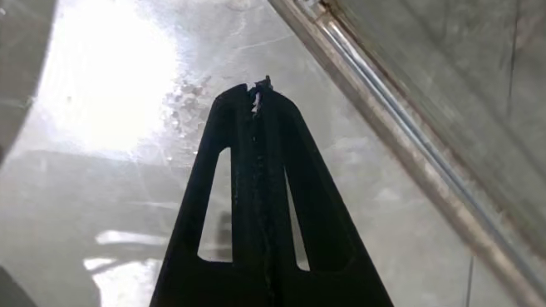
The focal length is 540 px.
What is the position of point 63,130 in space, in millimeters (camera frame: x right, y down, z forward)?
(-225, -25, 550)

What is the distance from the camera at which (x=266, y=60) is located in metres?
0.582

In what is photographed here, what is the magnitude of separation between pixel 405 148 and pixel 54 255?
38.9 cm

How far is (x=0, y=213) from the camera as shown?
54.3 centimetres

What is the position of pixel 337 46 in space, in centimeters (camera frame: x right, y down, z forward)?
(6.4, -11.0, 55.2)

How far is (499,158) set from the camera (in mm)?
603

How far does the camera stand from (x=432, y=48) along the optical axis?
57.9cm

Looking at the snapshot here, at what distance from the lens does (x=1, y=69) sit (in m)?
0.534

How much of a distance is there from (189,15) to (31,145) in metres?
0.220

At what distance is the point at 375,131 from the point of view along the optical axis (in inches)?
23.61

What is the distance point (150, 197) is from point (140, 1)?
0.212 m

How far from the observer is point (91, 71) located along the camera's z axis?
1.808ft

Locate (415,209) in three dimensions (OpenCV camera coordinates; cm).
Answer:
(15.2, 6.0, 61.3)

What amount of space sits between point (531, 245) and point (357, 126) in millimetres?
215

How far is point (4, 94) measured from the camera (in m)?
0.537

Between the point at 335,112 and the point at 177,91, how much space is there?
17.3cm

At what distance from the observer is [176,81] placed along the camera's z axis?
1.863 ft

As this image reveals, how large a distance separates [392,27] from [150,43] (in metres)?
0.251
